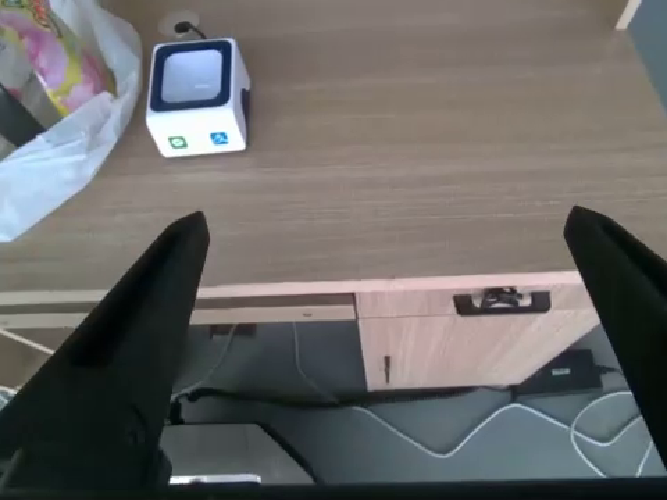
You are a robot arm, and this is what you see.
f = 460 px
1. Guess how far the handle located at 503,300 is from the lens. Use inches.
About 19.1 inches.
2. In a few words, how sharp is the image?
Slightly soft, but mostly clear.
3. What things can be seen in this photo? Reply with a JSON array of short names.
["desk", "white and dark blue box-shaped device", "plastic bag", "drawer", "cabinet door", "cables", "black power adapter", "black gripper fingers"]
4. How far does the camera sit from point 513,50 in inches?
The depth is 21.5 inches.
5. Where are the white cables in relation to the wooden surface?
The white cables are below the wooden surface, near the floor.
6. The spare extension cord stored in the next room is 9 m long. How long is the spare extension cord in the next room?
The spare extension cord is 9 m long.
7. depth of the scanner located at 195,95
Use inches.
18.4 inches or so.
